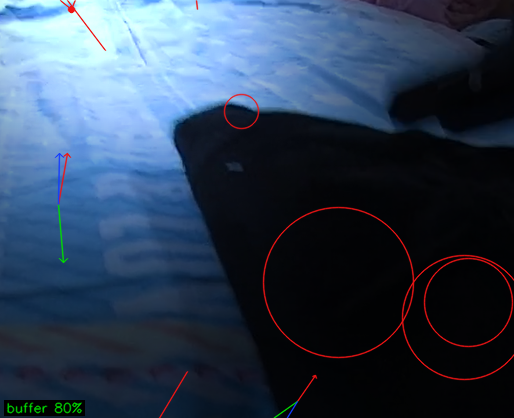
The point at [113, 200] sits 8 inches from the camera.
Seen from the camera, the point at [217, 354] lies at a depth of 6 inches.
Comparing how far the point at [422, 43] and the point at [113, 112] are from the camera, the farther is the point at [422, 43].
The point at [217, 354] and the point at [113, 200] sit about 4 inches from each other.
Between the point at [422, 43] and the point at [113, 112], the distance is 24 inches.
